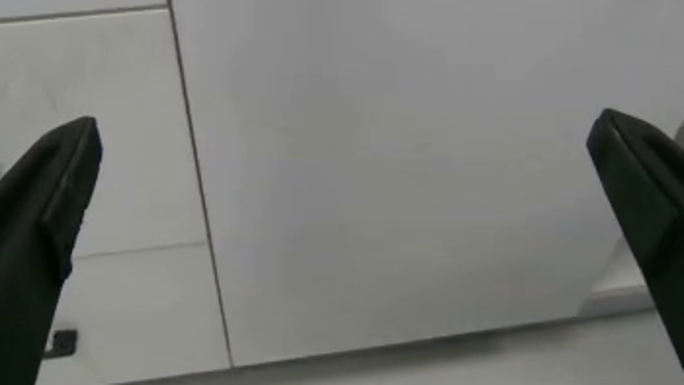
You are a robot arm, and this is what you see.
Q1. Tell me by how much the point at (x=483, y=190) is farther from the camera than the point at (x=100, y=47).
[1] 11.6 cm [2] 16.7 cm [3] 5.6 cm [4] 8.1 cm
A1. 2

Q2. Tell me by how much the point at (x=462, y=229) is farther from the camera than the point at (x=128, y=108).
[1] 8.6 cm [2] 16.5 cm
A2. 2

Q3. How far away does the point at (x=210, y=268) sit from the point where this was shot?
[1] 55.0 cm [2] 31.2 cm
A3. 1

